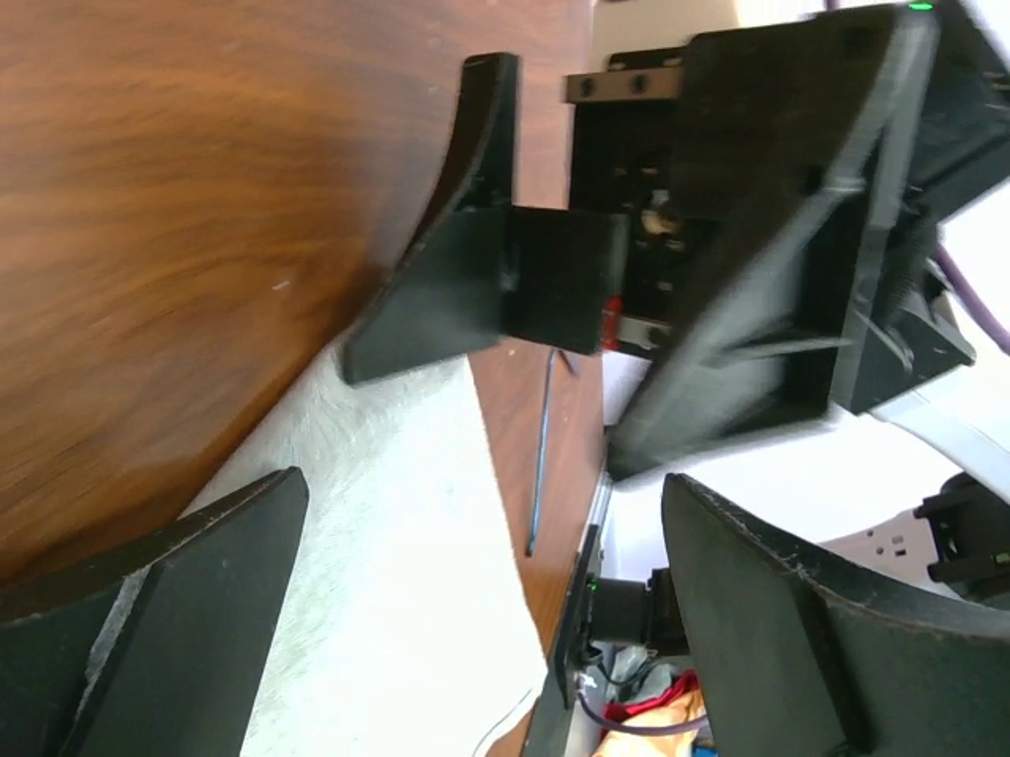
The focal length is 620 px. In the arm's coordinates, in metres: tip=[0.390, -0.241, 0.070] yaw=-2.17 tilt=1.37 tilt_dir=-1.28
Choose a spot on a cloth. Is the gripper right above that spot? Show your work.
Cloth: at (404, 606)
Spot straight below the gripper: (276, 474)
Gap right in the picture ≈ 0.076 m
Gap up in the picture ≈ -0.060 m
Picture right, in the arm's axes = (cos(yaw), sin(yaw)) = (cos(-2.17), sin(-2.17)) = (-0.564, -0.826)
Picture up, in the arm's axes = (-sin(yaw), cos(yaw)) = (0.826, -0.564)
Move = gap right × picture right + gap up × picture up = 0.076 × (-0.564, -0.826) + (-0.060) × (0.826, -0.564) = (-0.092, -0.029) m
Target = tip + move = (0.390, -0.241) + (-0.092, -0.029) = (0.298, -0.270) m
Distance to move = √((-0.092)² + (-0.029)²) = 0.096 m
Lined up (within 0.02 m)? 0.096 ≥ 0.02, so no
